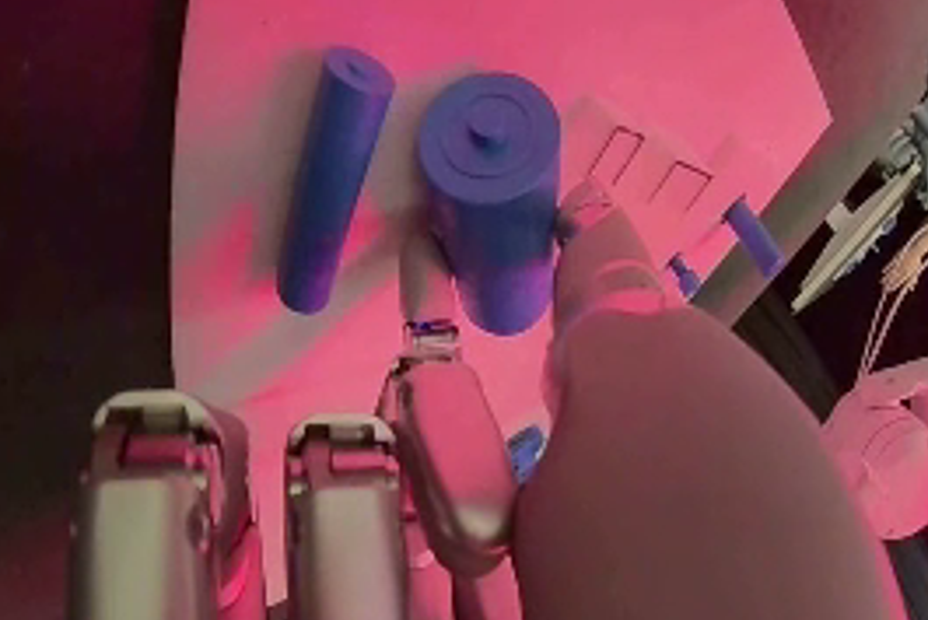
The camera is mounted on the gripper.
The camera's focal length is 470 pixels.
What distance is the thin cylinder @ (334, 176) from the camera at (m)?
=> It's about 0.085 meters away.
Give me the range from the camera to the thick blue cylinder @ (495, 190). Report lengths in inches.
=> The depth is 4.1 inches.
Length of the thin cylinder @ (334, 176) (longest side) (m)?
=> It's 0.050 meters long.
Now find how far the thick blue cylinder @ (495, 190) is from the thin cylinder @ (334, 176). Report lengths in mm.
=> It comes to 36 millimeters.
